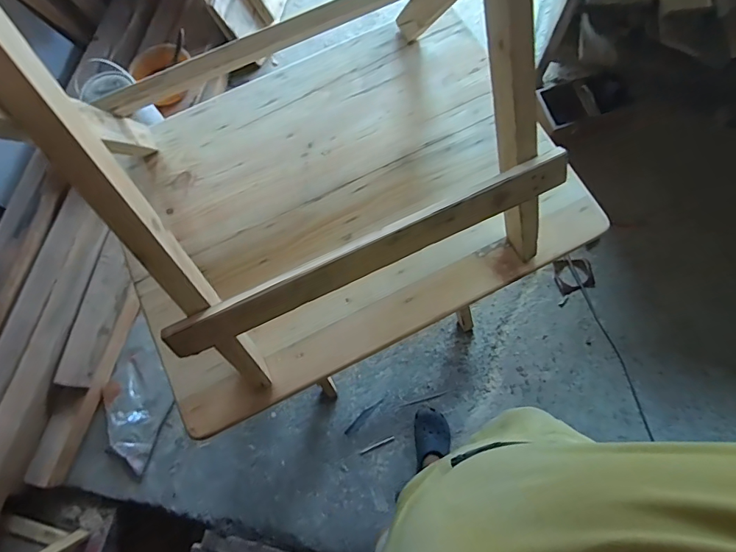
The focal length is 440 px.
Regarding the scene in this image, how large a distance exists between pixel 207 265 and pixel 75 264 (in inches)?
38.44

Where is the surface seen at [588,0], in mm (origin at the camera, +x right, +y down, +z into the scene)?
(731, -913, 1440)

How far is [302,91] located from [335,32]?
1175 millimetres

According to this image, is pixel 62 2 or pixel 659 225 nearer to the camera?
pixel 659 225

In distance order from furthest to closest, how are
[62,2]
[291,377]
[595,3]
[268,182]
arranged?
[62,2] → [595,3] → [268,182] → [291,377]

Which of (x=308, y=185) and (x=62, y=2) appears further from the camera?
(x=62, y=2)

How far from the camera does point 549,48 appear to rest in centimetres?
162.2

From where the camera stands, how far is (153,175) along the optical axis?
834 mm

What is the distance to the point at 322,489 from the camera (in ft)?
4.562

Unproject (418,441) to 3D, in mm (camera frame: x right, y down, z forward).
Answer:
(160, 522, 1381)

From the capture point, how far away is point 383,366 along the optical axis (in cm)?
147.4

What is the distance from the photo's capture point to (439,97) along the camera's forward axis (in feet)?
2.790

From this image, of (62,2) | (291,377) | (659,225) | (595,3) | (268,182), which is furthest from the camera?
(62,2)

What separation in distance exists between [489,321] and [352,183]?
892 millimetres

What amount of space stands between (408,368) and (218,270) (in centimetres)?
86.7

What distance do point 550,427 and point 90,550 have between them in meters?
1.558

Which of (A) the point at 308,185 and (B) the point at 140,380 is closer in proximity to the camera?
(A) the point at 308,185

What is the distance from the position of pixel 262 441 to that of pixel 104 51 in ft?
5.088

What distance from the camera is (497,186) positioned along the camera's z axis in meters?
0.587

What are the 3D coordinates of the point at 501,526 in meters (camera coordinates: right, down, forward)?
(0.086, 0.162, 0.281)

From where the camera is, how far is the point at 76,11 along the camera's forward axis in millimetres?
1828

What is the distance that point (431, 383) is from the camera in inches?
57.16

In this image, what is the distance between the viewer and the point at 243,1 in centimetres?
173.8
